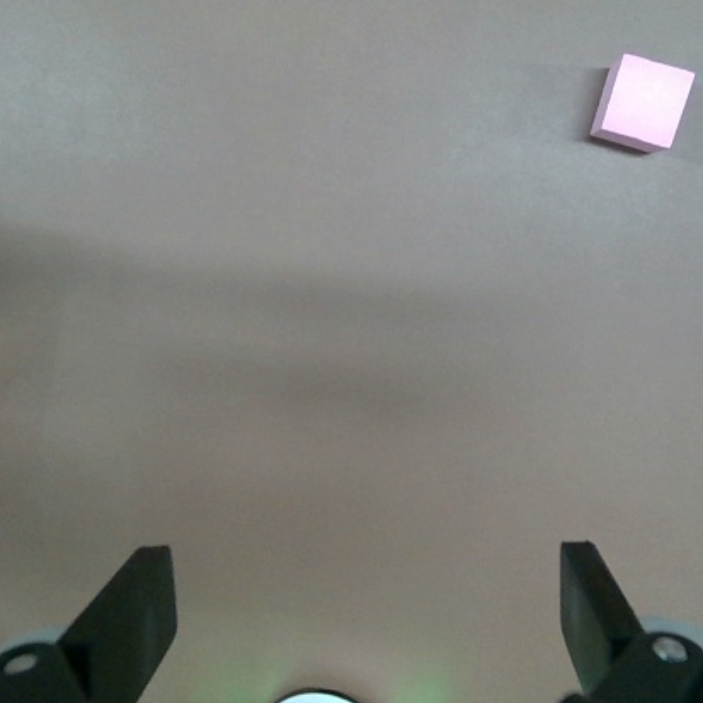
When adding a border on one side to centre the stray pink block located at (644, 96), which side is left without a border, right or left?
Answer:
left
When the stray pink block located at (644, 96) is dragged toward the photo's centre, which side of it trails, left or right?
Answer:
right
